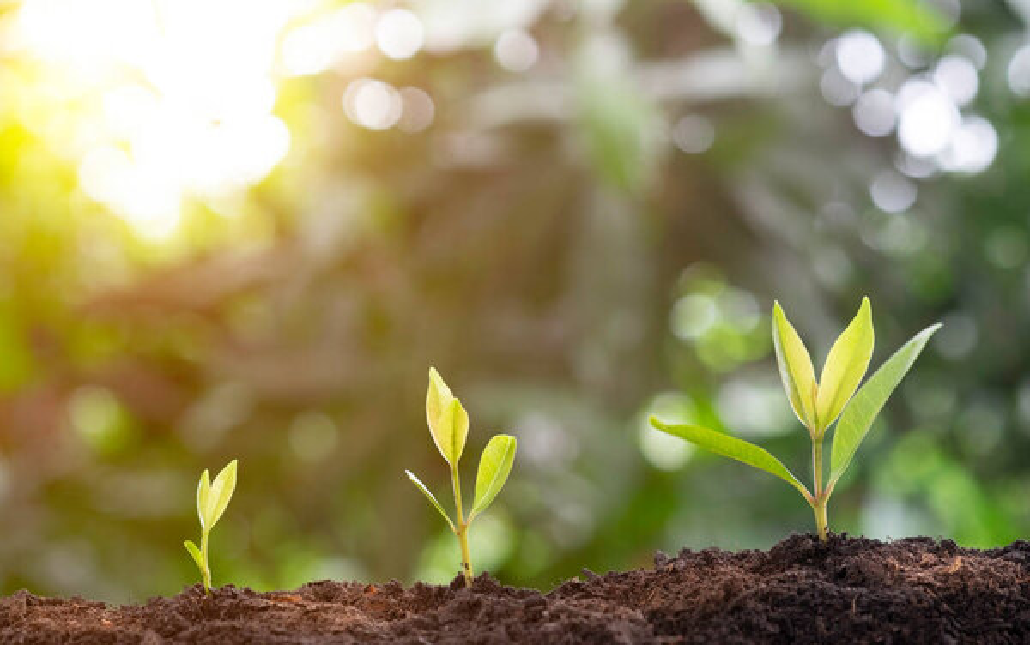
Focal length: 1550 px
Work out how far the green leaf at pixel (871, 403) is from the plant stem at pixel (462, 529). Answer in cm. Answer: 11.4 cm
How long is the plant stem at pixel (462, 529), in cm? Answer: 3.3 cm
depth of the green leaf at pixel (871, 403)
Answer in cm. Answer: 41.4 cm
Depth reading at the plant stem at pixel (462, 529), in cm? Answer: 41.9 cm
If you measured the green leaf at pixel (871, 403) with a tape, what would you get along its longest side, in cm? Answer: 5.2 cm
